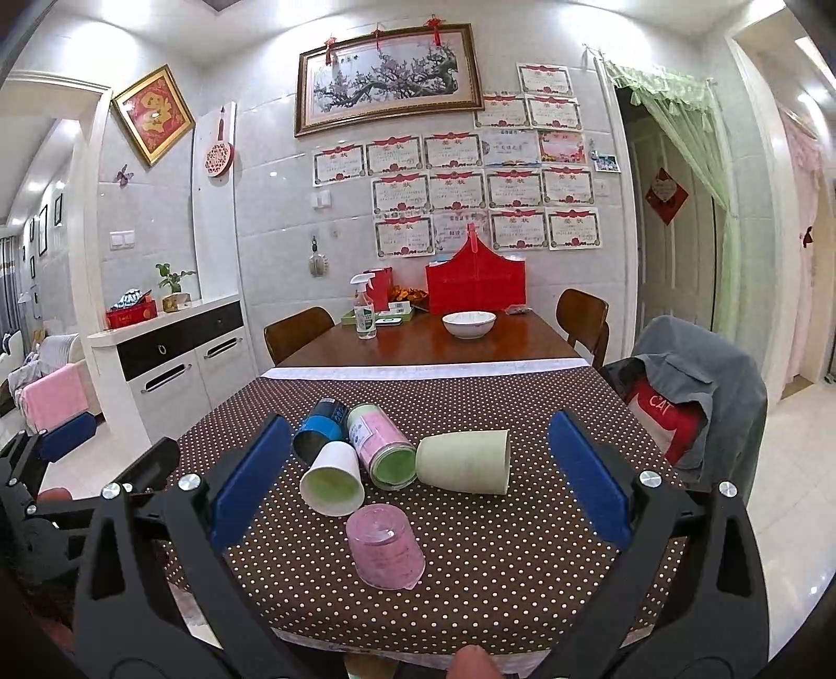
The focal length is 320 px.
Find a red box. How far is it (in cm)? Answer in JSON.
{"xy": [475, 286], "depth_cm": 131.6}
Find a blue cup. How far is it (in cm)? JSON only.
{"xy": [318, 427], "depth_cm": 41.3}
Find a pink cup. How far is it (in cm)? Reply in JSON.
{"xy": [385, 546], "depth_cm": 21.5}
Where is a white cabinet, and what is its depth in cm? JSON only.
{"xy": [177, 355], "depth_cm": 114.8}
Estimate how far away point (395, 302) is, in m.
1.437
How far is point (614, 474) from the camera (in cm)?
6.9
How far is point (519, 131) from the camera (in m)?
1.308
